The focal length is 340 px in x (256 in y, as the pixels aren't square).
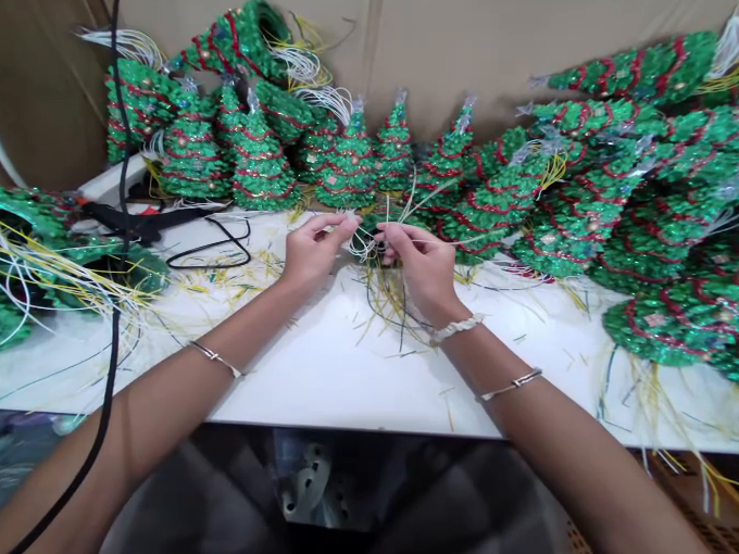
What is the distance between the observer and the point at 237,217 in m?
0.486

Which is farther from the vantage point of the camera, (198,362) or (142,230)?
(142,230)

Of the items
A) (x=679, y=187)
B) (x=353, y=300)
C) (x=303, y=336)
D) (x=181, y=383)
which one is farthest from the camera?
(x=679, y=187)

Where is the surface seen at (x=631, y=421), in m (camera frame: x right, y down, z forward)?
(0.240, 0.175, 0.336)

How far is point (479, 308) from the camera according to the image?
1.385 feet

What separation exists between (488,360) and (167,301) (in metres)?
0.338

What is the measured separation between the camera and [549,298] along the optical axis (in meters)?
0.446

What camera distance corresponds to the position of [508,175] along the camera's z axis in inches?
14.81

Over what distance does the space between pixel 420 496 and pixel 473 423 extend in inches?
11.63

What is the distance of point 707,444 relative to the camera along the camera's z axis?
1.071 ft

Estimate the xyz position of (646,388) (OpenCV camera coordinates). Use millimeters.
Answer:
(278, 148, 366)

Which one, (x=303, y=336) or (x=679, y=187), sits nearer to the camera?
(x=303, y=336)

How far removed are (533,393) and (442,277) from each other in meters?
0.147

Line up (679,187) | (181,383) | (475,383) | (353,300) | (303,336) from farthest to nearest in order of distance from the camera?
(679,187) → (353,300) → (303,336) → (475,383) → (181,383)

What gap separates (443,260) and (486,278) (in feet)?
0.459

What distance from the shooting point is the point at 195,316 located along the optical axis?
35.6 centimetres

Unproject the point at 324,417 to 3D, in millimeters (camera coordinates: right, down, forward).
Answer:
(-40, 161, 305)

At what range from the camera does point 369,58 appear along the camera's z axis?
45.7cm

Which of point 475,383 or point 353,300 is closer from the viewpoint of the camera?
point 475,383

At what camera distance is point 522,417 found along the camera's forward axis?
28.5cm

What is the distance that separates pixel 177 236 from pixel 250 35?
0.330 m

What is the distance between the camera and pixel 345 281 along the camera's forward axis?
0.428 meters

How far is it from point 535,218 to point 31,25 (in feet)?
2.269
